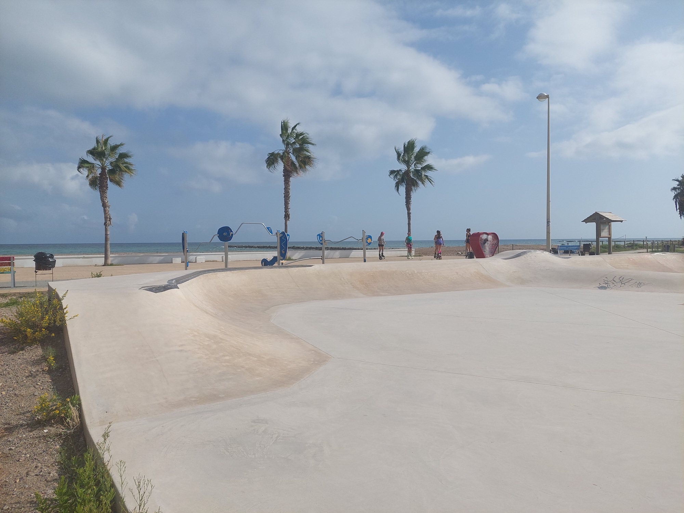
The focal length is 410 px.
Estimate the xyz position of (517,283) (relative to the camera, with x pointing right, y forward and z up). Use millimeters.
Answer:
(6070, 14125, -916)

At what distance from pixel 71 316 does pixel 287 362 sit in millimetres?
2645

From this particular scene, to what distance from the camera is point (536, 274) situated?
1466 cm

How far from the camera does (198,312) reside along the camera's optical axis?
6.51m

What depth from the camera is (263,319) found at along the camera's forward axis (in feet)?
26.1

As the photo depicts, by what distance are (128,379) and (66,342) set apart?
4.50 ft

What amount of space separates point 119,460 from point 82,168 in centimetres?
2334

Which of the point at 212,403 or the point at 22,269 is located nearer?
the point at 212,403

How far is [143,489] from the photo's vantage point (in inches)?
98.3

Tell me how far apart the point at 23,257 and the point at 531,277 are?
24.5 metres

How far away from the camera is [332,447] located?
118 inches

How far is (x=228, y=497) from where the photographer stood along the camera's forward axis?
8.02 ft

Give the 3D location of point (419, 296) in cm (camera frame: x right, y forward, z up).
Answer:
(212, 1115, -110)

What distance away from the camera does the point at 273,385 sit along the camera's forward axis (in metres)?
4.35

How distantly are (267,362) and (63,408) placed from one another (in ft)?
6.95

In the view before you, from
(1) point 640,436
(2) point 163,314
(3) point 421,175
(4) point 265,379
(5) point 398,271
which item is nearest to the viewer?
(1) point 640,436

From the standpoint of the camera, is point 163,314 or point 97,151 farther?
point 97,151

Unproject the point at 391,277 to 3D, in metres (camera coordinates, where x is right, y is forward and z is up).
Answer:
(1.59, 13.05, -0.68)

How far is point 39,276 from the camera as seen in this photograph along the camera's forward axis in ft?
51.3

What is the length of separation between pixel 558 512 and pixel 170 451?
8.32 ft

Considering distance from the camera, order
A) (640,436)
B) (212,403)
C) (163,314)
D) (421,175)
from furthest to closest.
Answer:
(421,175)
(163,314)
(212,403)
(640,436)

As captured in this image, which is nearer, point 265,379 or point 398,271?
point 265,379

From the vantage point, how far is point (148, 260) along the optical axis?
24859 mm
